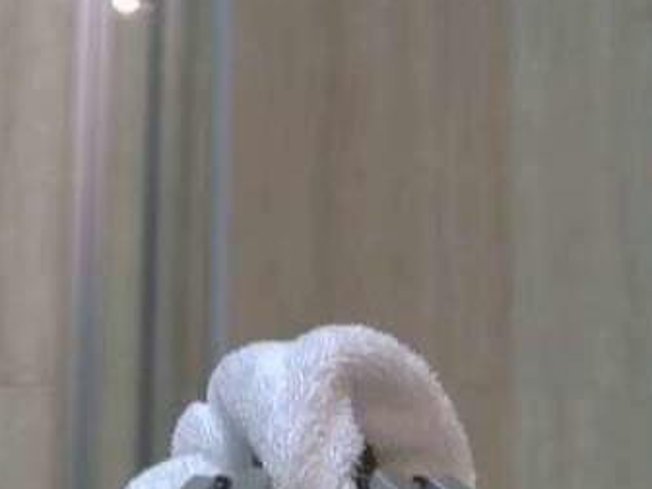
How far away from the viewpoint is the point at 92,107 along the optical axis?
89.1 cm

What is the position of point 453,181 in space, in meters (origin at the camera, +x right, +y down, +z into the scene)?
(0.244, -0.091, 1.244)

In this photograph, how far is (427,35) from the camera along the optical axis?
124.1 centimetres

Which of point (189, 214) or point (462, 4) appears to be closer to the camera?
point (189, 214)

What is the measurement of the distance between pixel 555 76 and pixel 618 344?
1.313ft

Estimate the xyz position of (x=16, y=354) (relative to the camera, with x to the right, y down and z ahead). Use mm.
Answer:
(-430, 114, 845)

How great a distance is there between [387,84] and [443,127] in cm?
13.8

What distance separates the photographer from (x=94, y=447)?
862 millimetres

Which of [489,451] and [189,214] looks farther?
[489,451]

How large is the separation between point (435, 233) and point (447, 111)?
185 mm

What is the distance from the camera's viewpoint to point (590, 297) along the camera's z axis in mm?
1132

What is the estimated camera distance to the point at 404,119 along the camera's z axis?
119.6 centimetres

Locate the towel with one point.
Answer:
(313, 412)

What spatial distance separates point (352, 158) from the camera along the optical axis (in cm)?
113.2

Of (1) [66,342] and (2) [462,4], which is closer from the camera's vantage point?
(1) [66,342]

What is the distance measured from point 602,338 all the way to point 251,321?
0.60 meters

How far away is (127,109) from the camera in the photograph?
931 millimetres

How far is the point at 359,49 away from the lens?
45.61 inches
